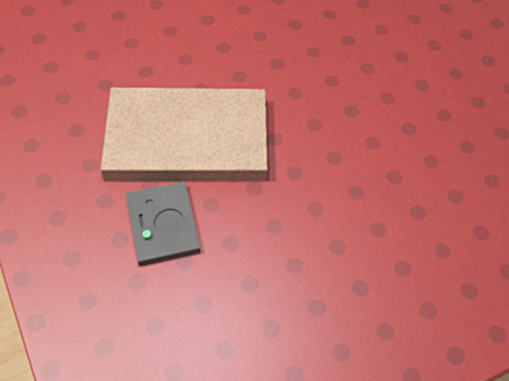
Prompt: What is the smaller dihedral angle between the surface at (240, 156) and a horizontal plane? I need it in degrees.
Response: 0

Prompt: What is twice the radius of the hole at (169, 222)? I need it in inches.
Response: 1.4

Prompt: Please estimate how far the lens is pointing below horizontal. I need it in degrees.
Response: 60

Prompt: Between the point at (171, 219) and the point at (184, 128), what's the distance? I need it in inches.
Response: 4.9

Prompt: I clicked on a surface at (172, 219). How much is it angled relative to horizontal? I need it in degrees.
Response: 0

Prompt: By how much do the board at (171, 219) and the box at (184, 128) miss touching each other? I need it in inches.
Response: 0.3

